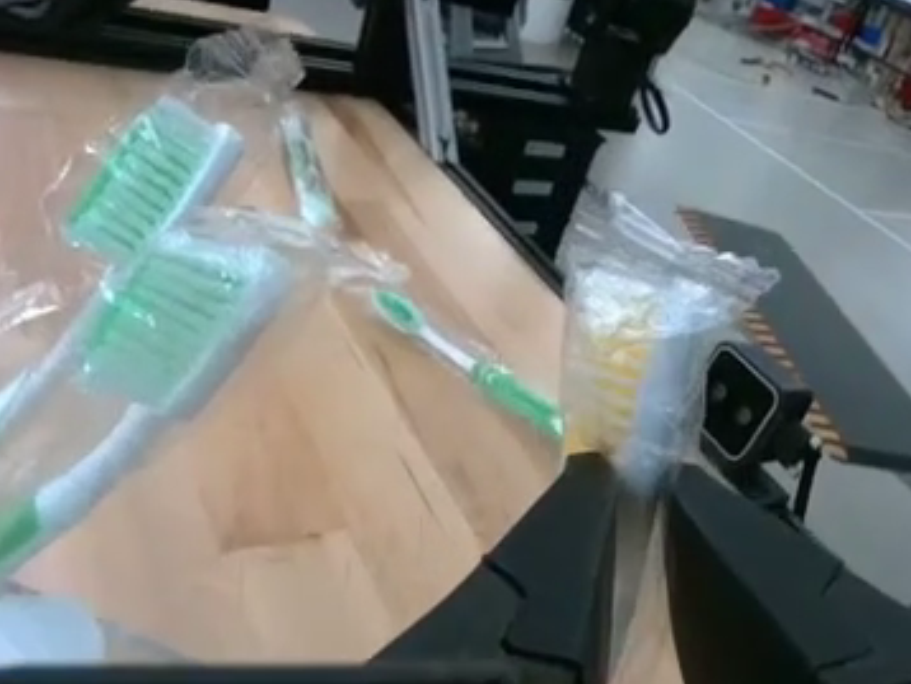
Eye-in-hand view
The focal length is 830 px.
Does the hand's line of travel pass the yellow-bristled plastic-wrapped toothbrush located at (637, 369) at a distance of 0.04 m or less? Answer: Yes
